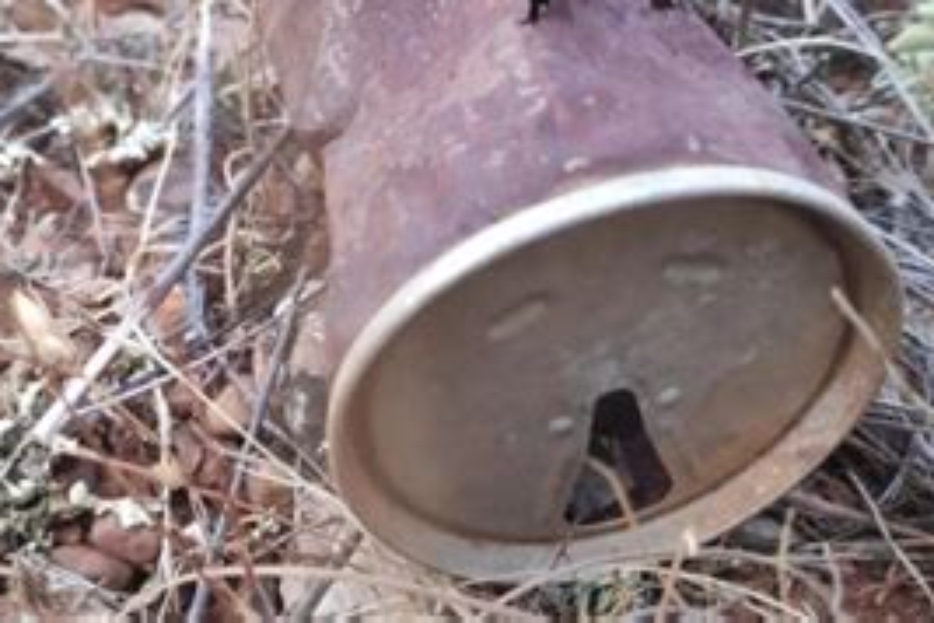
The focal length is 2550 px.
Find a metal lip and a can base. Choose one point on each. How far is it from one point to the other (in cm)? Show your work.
Metal lip: pixel (711, 502), depth ≈ 30.3 cm
Can base: pixel (610, 372), depth ≈ 28.6 cm
Gap across the image ≈ 2.2 cm
Depth gap = 30.3 − 28.6 = 1.7 cm
Distance = √(gap across the image² + depth gap²) = √(2.2² + 1.7²) = 2.8 cm
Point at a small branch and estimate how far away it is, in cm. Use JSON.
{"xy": [201, 169], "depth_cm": 36.7}
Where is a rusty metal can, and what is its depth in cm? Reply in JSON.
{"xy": [543, 197], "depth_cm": 26.5}
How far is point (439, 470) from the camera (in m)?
0.289
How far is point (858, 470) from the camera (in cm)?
32.4
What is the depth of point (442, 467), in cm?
28.9
